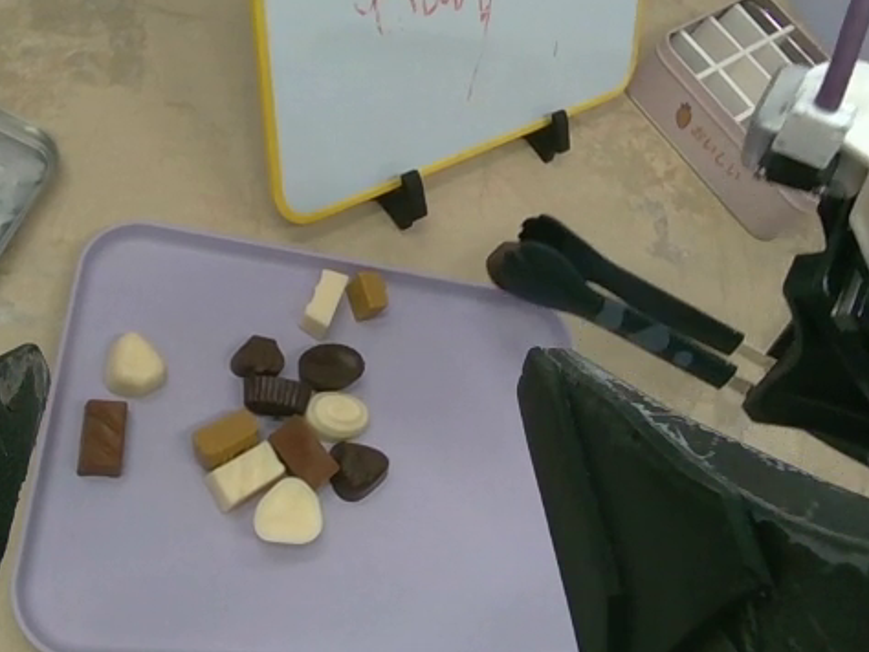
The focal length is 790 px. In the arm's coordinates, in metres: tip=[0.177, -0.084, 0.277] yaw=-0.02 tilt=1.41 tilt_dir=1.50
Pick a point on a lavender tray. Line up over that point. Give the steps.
Lavender tray: at (470, 554)
Spot straight below the gripper: (139, 583)
Gap right in the picture ≈ 0.173 m
Gap up in the picture ≈ 0.023 m
Picture right, in the arm's axes = (cos(yaw), sin(yaw)) = (cos(-0.02), sin(-0.02)) = (1.000, -0.020)
Picture up, in the arm's axes = (-sin(yaw), cos(yaw)) = (0.020, 1.000)
Move = gap right × picture right + gap up × picture up = 0.173 × (1.000, -0.020) + 0.023 × (0.020, 1.000) = (0.173, 0.020) m
Goal = tip + move = (0.177, -0.084) + (0.173, 0.020) = (0.350, -0.064) m
Length of the move = √(0.173² + 0.020²) = 0.174 m
Lined up already (within 0.02 m)? 0.174 ≥ 0.02, so no
